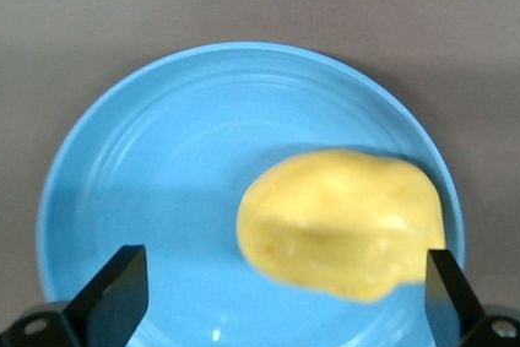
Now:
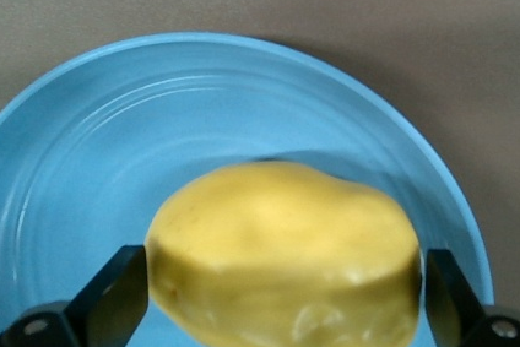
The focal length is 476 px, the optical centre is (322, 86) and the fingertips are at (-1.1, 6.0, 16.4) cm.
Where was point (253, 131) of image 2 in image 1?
[300, 121]
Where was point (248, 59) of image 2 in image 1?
[306, 67]
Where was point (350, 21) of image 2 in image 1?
[382, 48]
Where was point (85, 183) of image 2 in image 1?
[160, 147]
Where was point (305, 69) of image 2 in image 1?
[350, 79]
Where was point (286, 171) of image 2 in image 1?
[341, 154]
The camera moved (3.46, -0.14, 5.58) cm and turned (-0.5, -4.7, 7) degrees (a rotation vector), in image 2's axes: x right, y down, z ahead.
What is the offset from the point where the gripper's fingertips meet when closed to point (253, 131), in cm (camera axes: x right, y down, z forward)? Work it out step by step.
Match in image 1: (300, 121)
Lens distortion: small
With the camera's turn undone = (300, 121) rotated by (0.5, 4.7, -7) degrees = (343, 117)
Disparity in x = 343 - 253 = 90 px
Pixels from centre = 343 - 322 = 21 px
Depth = (focal length * move right - pixels from centre * move ahead) / disparity = (476 * 3.46 - 21 * 5.58) / 90 = (1646.96 - 117.18) / 90 = 1529.78 / 90 = 17.0 cm
Right of the camera = (x - centre x) * depth / focal length = (253 - 322) * 17.0 / 476 = -2.5 cm
Down from the camera = (y - centre y) * depth / focal length = (131 - 86) * 17.0 / 476 = 1.6 cm
From the fingertips = (right, down, depth) - fingertips = (-2.5, 1.6, 17.0) - (-1.1, 6.0, 16.4) = (-1.4, -4.4, 0.6) cm
Would the fingertips close on that exact spot? no
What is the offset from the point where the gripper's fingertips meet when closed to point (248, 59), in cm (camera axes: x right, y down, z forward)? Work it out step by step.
Match in image 1: (306, 67)
Lens distortion: small
With the camera's turn undone = (306, 67) rotated by (0.5, 4.7, -7) degrees = (343, 63)
Disparity in x = 343 - 248 = 95 px
Pixels from centre = 343 - 322 = 21 px
Depth = (focal length * move right - pixels from centre * move ahead) / disparity = (476 * 3.46 - 21 * 5.58) / 95 = (1646.96 - 117.18) / 95 = 1529.78 / 95 = 16.1 cm
Right of the camera = (x - centre x) * depth / focal length = (248 - 322) * 16.1 / 476 = -2.5 cm
Down from the camera = (y - centre y) * depth / focal length = (59 - 86) * 16.1 / 476 = -0.9 cm
From the fingertips = (right, down, depth) - fingertips = (-2.5, -0.9, 16.1) - (-1.1, 6.0, 16.4) = (-1.4, -6.9, -0.3) cm
Would the fingertips close on that exact spot? no
